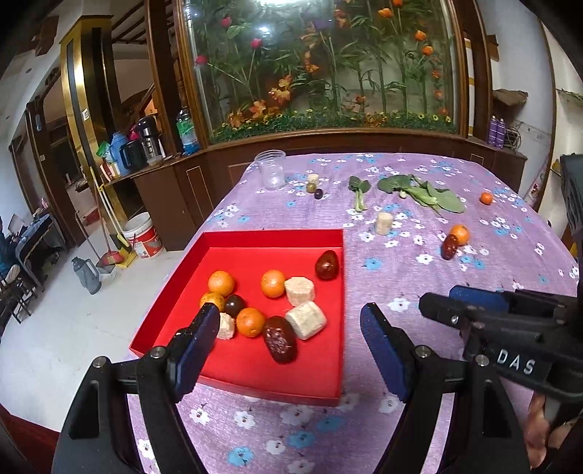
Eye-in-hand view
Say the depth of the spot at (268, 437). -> Looking through the camera, the spot at (268, 437) is about 14cm away.
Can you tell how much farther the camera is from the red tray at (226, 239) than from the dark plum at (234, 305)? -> Relative to the camera, the red tray at (226, 239) is deeper than the dark plum at (234, 305) by 11cm.
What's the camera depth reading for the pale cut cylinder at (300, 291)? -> The range from the camera to the pale cut cylinder at (300, 291) is 25cm.
